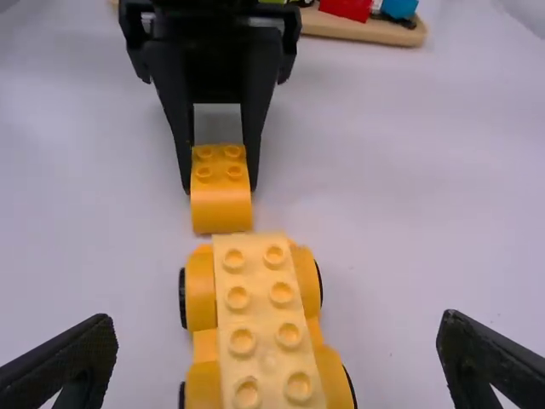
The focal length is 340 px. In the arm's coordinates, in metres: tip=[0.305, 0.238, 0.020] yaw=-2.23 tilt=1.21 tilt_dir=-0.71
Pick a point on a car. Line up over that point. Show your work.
Car: pixel (265, 342)
Going straight down, the gripper lands at: (268, 355)
Error right in the image: about -0.001 m
Error up in the image: about 0.004 m
Image right, in the arm's axes = (cos(yaw), sin(yaw)) = (cos(-2.23), sin(-2.23)) = (-0.612, -0.790)
Image up, in the arm's axes = (-sin(yaw), cos(yaw)) = (0.790, -0.612)
Move = error right * image right + error up * image up = -0.001 * (-0.612, -0.790) + 0.004 * (0.790, -0.612) = (0.004, -0.002) m
Goal = tip + move = (0.305, 0.238) + (0.004, -0.002) = (0.309, 0.236) m
Length of the move = sqrt(0.004^2 + (-0.002)^2) = 0.004 m
Lined up already (within 0.02 m)? 0.004 < 0.02, so yes
